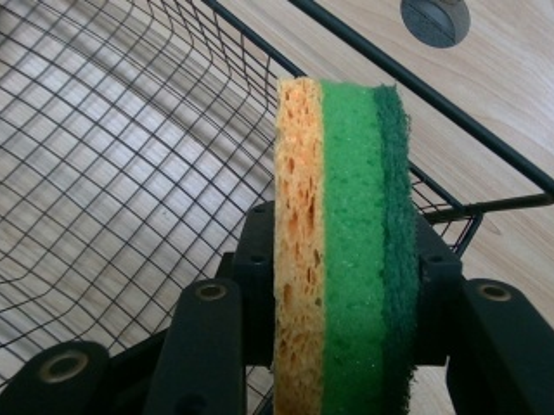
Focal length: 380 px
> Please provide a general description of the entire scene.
A dark gripper holds a layered sponge with pale orange, bright green and dark green sections. Behind it is a dark wire basket resting on a light surface with a wood-grain appearance. A round grey fitting is visible in the surface near the top right.
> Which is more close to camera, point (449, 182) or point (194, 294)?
point (194, 294)
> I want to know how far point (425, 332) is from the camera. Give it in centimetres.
7.4 cm
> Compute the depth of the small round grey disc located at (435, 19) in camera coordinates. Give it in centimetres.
24.0 cm
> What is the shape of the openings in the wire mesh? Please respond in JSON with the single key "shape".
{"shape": "four-sided grid cells"}
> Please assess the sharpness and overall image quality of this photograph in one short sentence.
The image is somewhat soft and grainy, although the main objects remain clearly recognizable.
